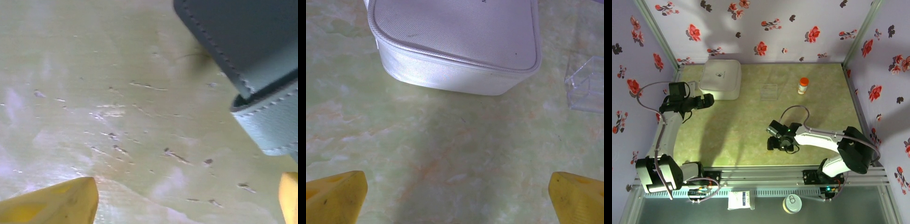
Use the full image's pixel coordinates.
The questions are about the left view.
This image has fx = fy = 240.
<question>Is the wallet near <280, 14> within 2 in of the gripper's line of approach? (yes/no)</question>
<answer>no</answer>
